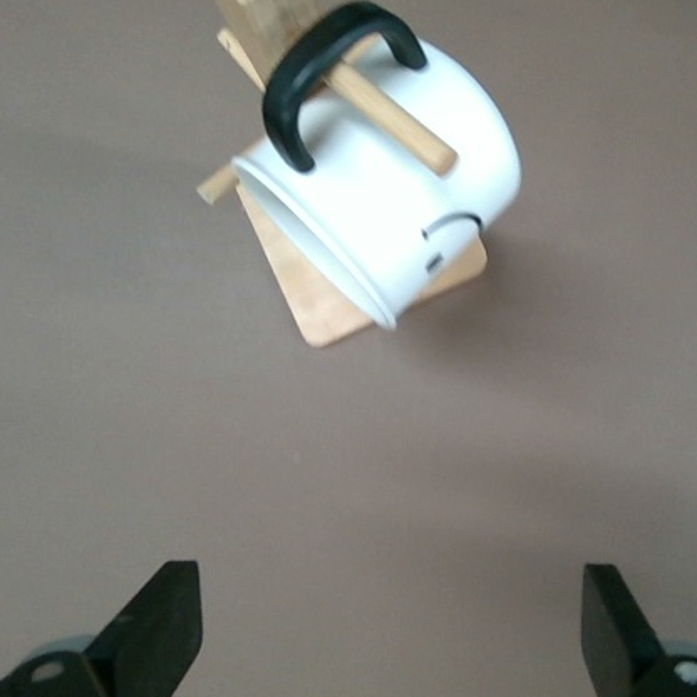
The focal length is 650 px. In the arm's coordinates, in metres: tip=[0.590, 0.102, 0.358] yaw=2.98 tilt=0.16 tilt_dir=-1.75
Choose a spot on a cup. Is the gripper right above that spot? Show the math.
Cup: pixel (381, 225)
Spot straight below the gripper: (420, 462)
Gap right in the picture ≈ -0.007 m
Gap up in the picture ≈ 0.115 m
Picture right, in the arm's axes = (cos(yaw), sin(yaw)) = (cos(2.98), sin(2.98)) = (-0.987, 0.161)
Picture up, in the arm's axes = (-sin(yaw), cos(yaw)) = (-0.161, -0.987)
Move = gap right × picture right + gap up × picture up = -0.007 × (-0.987, 0.161) + 0.115 × (-0.161, -0.987) = (-0.012, -0.115) m
Goal = tip + move = (0.590, 0.102) + (-0.012, -0.115) = (0.578, -0.013) m
Distance to move = √((-0.012)² + (-0.115)²) = 0.116 m
Lined up (within 0.02 m)? 0.116 ≥ 0.02, so no
